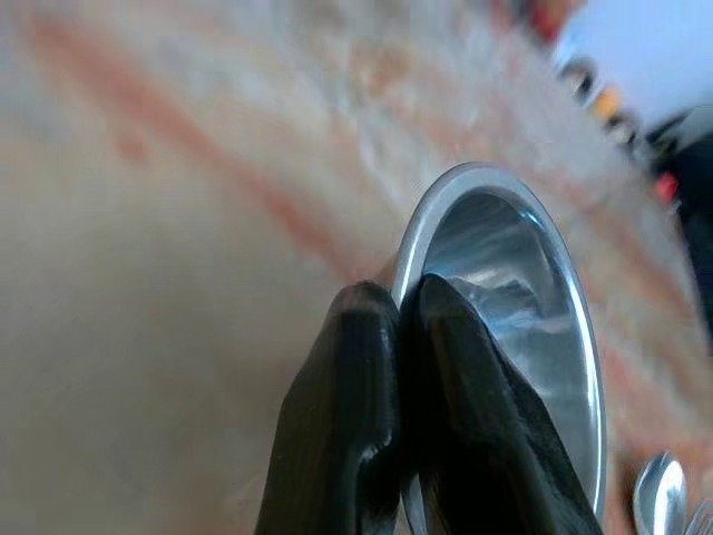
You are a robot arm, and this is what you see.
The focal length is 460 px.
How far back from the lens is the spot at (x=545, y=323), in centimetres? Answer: ~17.3 centimetres
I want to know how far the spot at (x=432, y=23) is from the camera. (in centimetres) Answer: ~44.6 centimetres
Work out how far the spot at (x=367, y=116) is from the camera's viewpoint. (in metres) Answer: ~0.266 metres
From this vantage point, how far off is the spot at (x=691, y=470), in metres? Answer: ~0.290 metres
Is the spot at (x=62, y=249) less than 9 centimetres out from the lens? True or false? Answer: false
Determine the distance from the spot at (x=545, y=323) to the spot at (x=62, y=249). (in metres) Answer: ~0.163 metres
